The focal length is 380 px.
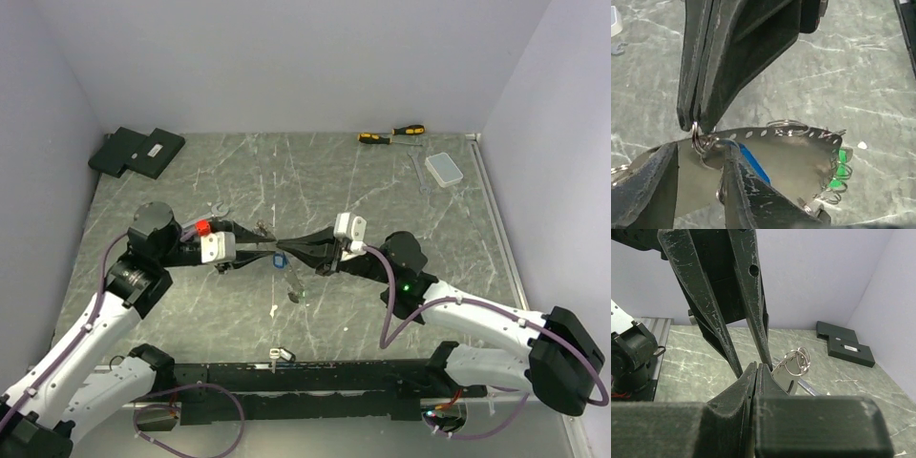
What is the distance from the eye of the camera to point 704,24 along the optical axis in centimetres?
14.2

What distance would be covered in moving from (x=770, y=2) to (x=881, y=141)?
320 millimetres

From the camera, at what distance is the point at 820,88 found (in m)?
0.512

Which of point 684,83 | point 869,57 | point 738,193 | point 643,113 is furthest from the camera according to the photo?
point 643,113

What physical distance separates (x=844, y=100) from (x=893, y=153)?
92mm

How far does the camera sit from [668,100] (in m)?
0.575

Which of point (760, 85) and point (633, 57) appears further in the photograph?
point (633, 57)

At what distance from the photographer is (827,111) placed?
0.488 m

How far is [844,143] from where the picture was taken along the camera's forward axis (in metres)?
0.458

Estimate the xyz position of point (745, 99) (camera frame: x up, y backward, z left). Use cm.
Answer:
(2.2, -53.4, 2.7)

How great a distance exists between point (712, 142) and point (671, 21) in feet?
1.906

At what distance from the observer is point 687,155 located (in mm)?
157

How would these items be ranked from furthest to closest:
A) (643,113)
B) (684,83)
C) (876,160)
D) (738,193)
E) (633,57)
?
(633,57)
(643,113)
(876,160)
(684,83)
(738,193)

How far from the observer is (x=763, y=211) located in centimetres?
8.4

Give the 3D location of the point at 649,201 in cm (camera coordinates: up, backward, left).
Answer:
(-2.1, -8.6, 2.7)

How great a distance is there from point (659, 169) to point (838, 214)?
1.102 ft

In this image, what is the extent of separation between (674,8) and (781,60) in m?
0.278

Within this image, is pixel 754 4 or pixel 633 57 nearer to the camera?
pixel 754 4

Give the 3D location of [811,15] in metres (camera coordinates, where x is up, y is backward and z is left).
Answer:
(0.049, -0.189, -0.023)

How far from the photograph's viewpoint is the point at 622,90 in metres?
0.616

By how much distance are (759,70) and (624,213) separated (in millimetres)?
106

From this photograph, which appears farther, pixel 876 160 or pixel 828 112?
pixel 828 112

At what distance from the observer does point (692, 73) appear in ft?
0.465
